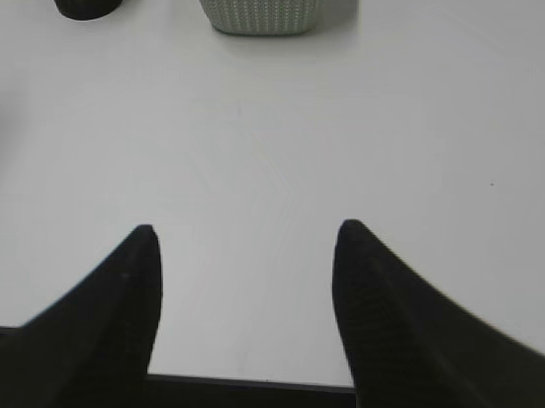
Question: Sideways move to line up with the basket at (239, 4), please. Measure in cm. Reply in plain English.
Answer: To line the gripper up with the basket at (239, 4), it needs to move 0.2 cm to the left.

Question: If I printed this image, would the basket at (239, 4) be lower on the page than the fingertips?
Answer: No.

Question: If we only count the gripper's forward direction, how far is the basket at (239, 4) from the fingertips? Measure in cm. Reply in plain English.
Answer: Moving straight along its axis, the tool tip reaches the level of the basket at (239, 4) after 40.4 cm.

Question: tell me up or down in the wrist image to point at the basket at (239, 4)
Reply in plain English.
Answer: For pointing at the basket at (239, 4), the required shift in the wrist image is up.

